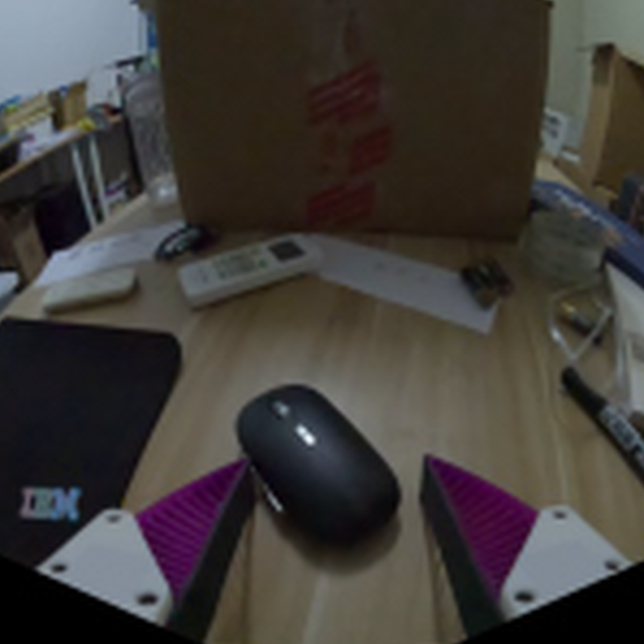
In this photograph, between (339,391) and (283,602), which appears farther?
(339,391)

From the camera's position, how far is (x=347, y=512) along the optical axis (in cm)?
15.5

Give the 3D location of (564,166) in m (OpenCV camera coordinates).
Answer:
(1.562, -1.007, 1.921)

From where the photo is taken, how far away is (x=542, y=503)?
17.1cm

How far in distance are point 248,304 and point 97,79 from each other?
302.6cm

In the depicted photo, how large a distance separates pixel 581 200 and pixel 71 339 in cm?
70.7

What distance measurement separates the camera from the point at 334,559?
15.9 centimetres

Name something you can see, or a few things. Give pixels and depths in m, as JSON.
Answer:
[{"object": "black computer mouse", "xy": [313, 460], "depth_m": 0.173}, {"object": "black remote", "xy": [188, 239], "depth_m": 0.394}, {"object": "white keyboard", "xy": [248, 265], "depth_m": 0.334}, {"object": "wooden desk", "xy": [386, 356], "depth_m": 0.269}, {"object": "black IBM mouse mat", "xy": [49, 430], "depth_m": 0.208}, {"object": "large cardboard box", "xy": [343, 88], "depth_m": 0.310}]

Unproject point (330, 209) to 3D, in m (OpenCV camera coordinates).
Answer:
(0.009, -0.122, 0.399)

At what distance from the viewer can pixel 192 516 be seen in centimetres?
10.4

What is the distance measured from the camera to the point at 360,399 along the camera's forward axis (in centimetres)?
23.9

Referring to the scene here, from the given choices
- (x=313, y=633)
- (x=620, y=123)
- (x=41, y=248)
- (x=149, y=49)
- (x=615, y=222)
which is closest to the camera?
(x=313, y=633)

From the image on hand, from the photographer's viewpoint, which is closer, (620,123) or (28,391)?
(28,391)

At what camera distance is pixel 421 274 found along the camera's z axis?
35.1 cm

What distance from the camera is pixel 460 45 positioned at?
267mm

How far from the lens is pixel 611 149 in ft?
4.351

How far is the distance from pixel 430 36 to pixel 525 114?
0.413 ft

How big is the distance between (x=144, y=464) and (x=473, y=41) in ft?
1.436
